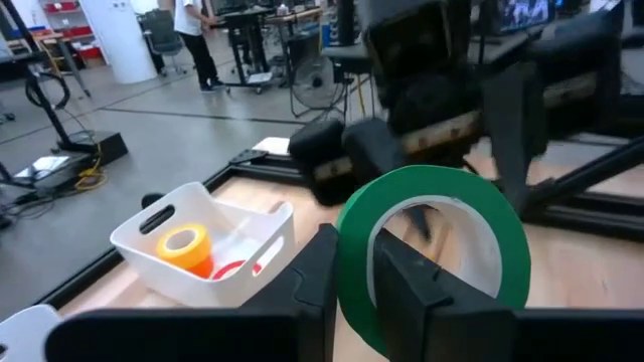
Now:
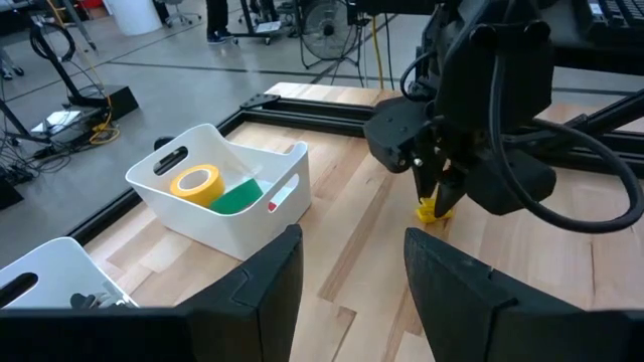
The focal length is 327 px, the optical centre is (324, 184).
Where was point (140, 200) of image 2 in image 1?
[122, 259]
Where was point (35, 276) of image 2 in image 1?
[6, 347]
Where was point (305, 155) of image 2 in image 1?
[290, 216]
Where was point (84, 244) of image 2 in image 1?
[61, 306]
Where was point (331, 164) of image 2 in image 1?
[317, 222]
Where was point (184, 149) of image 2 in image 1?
[172, 207]
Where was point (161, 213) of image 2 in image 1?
[144, 274]
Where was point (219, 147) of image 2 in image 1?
[207, 205]
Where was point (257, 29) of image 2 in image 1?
[248, 80]
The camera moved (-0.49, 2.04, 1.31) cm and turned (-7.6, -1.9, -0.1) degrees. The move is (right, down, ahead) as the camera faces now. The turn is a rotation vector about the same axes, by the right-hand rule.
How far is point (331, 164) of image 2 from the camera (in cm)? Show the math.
In image 1: (317, 222)
Lens distortion: small
Without the rotation = (317, 222) rotated by (7.6, 1.9, 0.1) degrees = (328, 178)
Shift in y = 178 - 164 = 14 px
Pixels from centre = 178 - 184 = -6 px
Depth = (focal length · move down - pixels from centre · move ahead) / shift = (327 · 2.04 - (-6) · 1.31) / 14 = (667.08 - (-7.86)) / 14 = 674.94 / 14 = 48.2 cm
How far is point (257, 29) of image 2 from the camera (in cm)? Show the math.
In image 1: (248, 80)
Lens distortion: small
Without the rotation = (248, 80) rotated by (7.6, 1.9, 0.1) degrees = (256, 31)
Shift in y = 31 - 29 = 2 px, too small to triangulate
Depth by eye ≈ 411.9 cm
